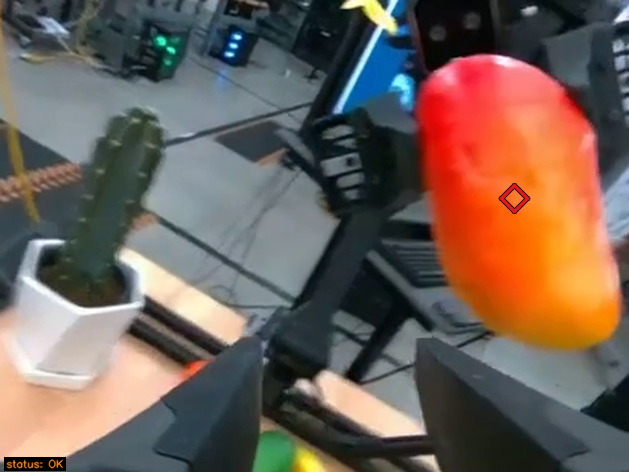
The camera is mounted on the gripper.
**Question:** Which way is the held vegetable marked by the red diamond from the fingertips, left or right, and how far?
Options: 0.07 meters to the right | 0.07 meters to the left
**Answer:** 0.07 meters to the right

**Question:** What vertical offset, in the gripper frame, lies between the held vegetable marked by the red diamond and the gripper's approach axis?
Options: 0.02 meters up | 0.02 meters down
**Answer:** 0.02 meters up

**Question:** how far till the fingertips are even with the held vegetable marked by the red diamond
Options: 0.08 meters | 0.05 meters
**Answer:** 0.08 meters

